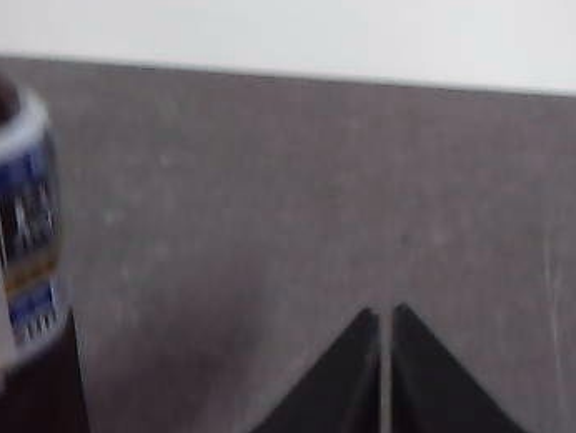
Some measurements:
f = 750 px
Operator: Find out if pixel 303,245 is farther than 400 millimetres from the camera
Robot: Yes
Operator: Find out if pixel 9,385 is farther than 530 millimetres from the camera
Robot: No
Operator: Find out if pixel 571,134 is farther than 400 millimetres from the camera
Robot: Yes
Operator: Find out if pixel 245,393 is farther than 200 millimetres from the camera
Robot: Yes
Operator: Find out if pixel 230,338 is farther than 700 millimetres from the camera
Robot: No
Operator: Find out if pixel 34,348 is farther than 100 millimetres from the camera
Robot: Yes
